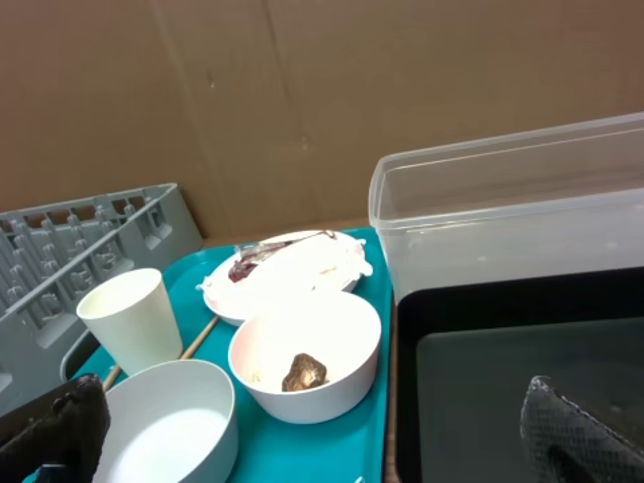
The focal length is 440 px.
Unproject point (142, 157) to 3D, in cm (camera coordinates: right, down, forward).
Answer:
(-27.7, -13.0, 66.6)

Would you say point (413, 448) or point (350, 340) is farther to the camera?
point (350, 340)

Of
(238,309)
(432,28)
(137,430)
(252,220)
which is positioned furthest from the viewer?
(252,220)

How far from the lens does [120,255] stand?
51.3 cm

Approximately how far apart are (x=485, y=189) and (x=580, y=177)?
9.9cm

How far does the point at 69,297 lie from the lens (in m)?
0.433

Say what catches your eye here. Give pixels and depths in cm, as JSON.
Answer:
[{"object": "brown cardboard wall", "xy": [289, 93], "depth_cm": 57.7}]

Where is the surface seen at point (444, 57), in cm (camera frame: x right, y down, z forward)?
(14.7, -22.1, 52.2)

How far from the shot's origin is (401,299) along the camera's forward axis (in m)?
0.363

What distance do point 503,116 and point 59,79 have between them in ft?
2.041

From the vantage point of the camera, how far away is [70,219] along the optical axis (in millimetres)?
713

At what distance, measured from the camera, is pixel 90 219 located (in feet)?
2.385

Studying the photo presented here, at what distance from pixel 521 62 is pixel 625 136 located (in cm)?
14.2

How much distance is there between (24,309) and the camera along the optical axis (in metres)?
0.382

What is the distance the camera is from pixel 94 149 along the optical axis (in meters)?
0.676

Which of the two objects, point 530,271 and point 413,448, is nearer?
point 413,448

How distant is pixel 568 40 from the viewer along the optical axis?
1.612 feet

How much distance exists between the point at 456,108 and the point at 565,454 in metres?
0.527
